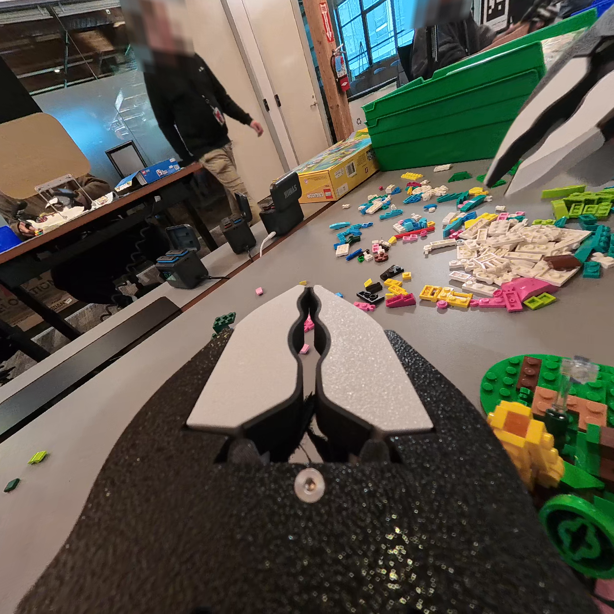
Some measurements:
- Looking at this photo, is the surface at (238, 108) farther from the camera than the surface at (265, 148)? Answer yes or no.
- No
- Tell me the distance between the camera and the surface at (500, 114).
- About 372 mm.
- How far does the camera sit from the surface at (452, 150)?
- Estimated at 448 mm.
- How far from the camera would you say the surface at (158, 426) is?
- Approximately 63 mm.
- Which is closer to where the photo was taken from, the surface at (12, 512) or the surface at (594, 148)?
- Closer: the surface at (594, 148)
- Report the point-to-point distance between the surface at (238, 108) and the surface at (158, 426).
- 2504 mm or so.
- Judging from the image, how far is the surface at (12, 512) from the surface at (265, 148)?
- I get 4737 mm.
